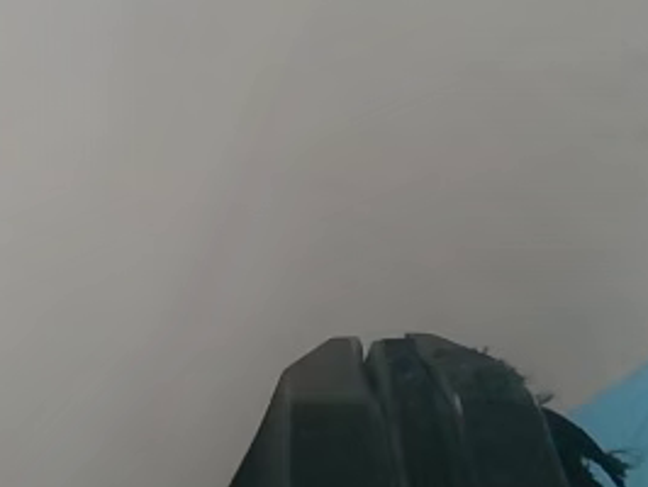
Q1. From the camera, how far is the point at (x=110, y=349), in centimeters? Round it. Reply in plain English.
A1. Looking through the camera, the point at (x=110, y=349) is about 10 centimeters away.

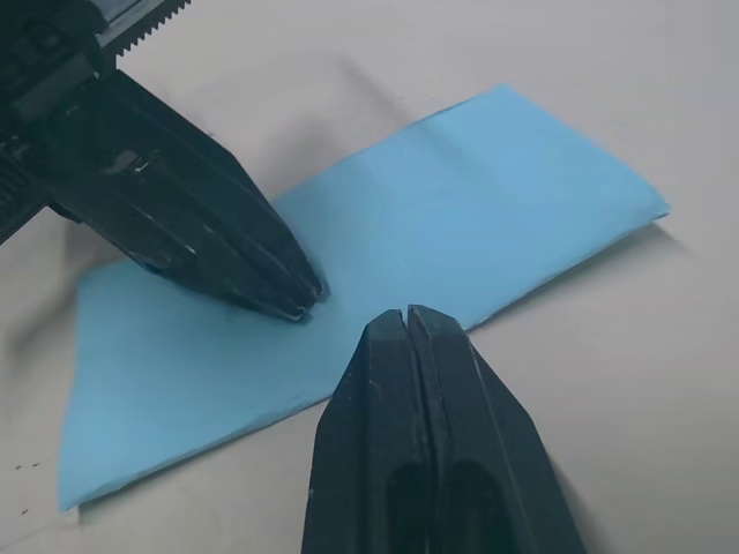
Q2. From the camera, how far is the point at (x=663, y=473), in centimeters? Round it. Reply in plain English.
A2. Looking through the camera, the point at (x=663, y=473) is about 8 centimeters away.

